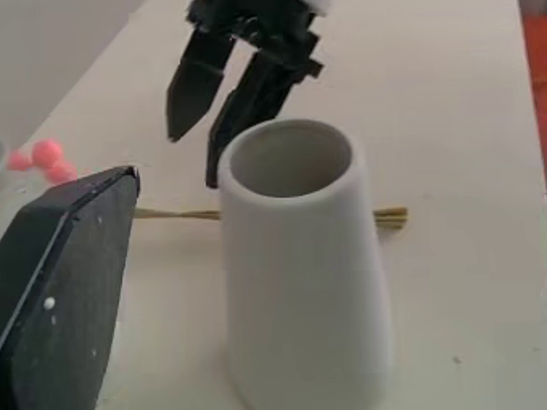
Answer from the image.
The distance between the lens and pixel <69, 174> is 43 cm.
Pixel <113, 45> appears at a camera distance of 61 cm.
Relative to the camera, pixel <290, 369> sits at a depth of 28 cm.
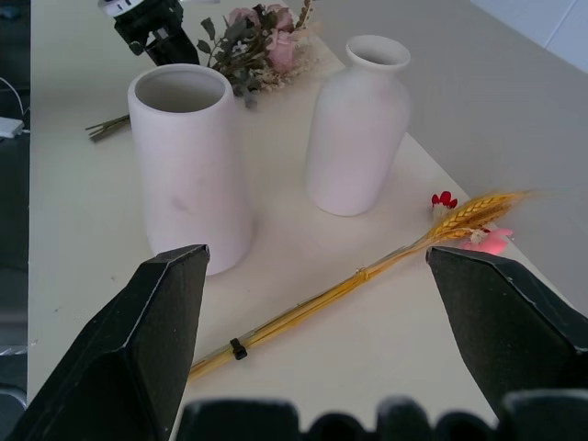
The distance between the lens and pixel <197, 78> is 22 cm.
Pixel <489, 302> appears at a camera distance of 8 cm.
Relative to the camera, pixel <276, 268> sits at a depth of 30 cm.
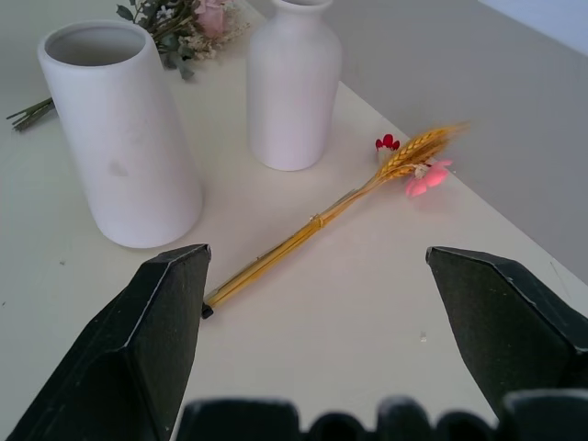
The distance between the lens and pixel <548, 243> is 33 cm.
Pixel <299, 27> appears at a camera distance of 25 cm.
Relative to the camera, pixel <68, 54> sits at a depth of 20 cm.
